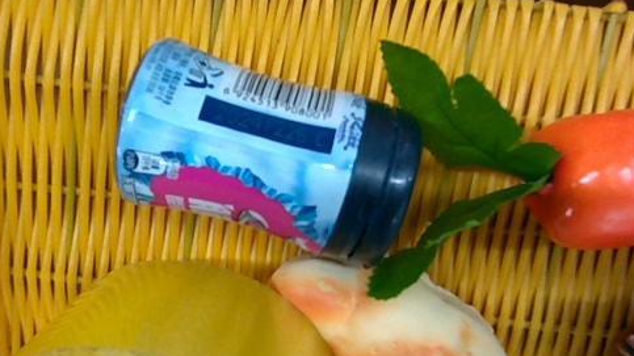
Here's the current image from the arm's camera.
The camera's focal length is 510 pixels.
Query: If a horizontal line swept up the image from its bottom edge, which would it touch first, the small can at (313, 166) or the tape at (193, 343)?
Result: the tape
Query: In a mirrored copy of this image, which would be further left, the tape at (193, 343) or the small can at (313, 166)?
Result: the small can
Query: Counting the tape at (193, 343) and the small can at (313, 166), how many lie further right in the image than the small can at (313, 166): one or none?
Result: none
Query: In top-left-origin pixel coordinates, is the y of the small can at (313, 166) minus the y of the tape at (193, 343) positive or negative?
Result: negative
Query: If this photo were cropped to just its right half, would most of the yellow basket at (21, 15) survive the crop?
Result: no
